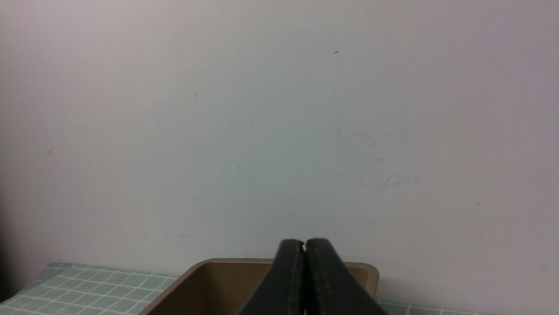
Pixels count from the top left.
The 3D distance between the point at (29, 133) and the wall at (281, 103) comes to 614 mm.
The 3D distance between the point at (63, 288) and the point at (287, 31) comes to 714 mm.
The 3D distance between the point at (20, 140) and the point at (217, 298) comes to 603 mm.
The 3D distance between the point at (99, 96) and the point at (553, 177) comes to 766 mm.
